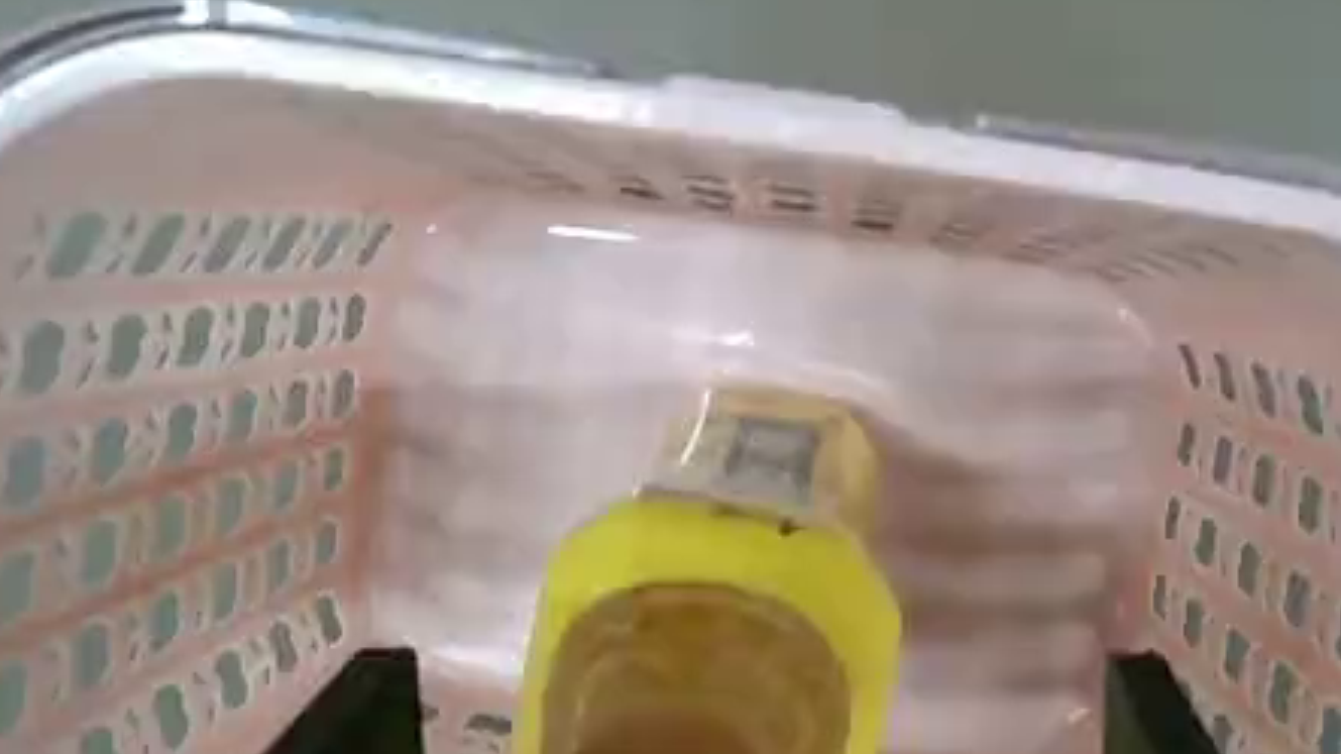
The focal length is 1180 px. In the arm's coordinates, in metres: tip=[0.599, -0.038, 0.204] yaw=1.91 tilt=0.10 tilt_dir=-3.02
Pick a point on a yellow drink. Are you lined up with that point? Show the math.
Yellow drink: at (709, 682)
Going straight down, the gripper lands at: (775, 622)
Offset right in the picture ≈ -0.009 m
Offset up in the picture ≈ -0.005 m
Picture right, in the arm's axes = (cos(yaw), sin(yaw)) = (cos(1.91), sin(1.91)) = (-0.333, 0.943)
Picture up, in the arm's axes = (-sin(yaw), cos(yaw)) = (-0.943, -0.333)
Move = offset right * picture right + offset up * picture up = -0.009 * (-0.333, 0.943) + (-0.005) * (-0.943, -0.333) = (0.008, -0.007) m
Goal = tip + move = (0.599, -0.038) + (0.008, -0.007) = (0.607, -0.045) m
Length of the move = sqrt(0.008^2 + (-0.007)^2) = 0.011 m
Lined up (within 0.02 m)? 0.011 < 0.02, so yes
